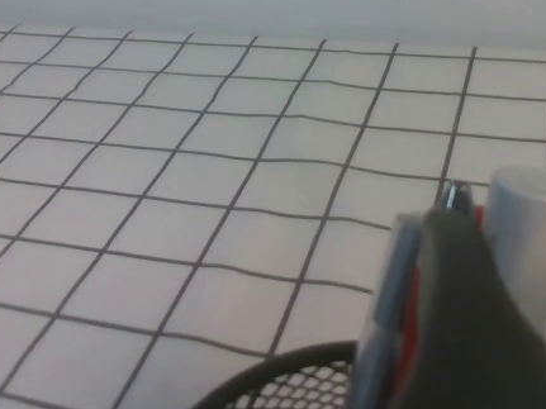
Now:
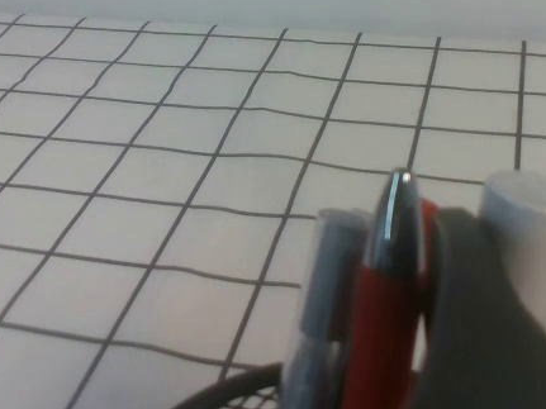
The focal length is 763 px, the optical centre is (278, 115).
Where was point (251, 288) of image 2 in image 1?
[292, 285]
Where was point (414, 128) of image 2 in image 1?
[450, 135]
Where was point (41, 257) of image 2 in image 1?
[94, 255]
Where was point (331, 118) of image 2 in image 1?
[368, 125]
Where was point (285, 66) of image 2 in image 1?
[324, 75]
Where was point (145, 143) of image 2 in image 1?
[190, 149]
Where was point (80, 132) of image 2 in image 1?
[129, 138]
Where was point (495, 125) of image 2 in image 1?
[530, 133]
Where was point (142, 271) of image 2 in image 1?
[189, 269]
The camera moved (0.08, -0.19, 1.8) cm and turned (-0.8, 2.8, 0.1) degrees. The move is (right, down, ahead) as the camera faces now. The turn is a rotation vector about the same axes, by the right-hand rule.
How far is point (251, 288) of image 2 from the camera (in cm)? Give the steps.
In image 1: (292, 285)
Lens distortion: small
With the camera's turn undone = (292, 285) rotated by (0.8, -2.8, -0.1) degrees = (255, 274)
Parallax in y = 274 - 288 = -14 px
Pixels from centre = 274 - 115 = 159 px
Depth = (focal length * move down - pixels from centre * move ahead) / parallax = (763 * (-0.19) - 159 * 1.8) / (-14) = (-144.97 - 286.2) / (-14) = -431.17 / (-14) = 30.8 cm
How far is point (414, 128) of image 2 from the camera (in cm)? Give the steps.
In image 1: (450, 135)
Lens distortion: small
With the camera's turn undone = (450, 135) rotated by (0.8, -2.8, -0.1) degrees = (411, 124)
Parallax in y = 124 - 128 = -4 px, too small to triangulate
Depth by eye ~ 40.4 cm
